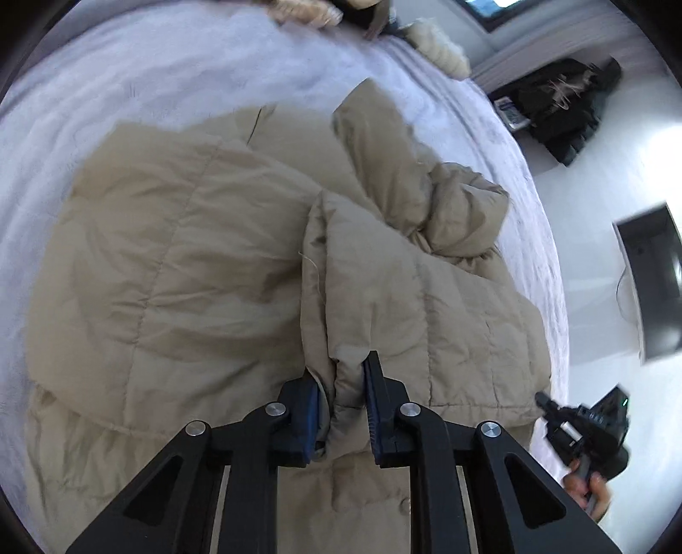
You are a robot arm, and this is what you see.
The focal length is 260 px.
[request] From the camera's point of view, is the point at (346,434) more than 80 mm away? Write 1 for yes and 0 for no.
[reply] 1
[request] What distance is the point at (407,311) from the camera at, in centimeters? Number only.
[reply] 14.8
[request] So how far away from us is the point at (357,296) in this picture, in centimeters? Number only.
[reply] 11.6
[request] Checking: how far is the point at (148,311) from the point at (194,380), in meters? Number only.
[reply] 0.039
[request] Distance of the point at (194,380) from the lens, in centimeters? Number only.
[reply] 10.3
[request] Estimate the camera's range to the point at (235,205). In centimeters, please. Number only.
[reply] 12.1
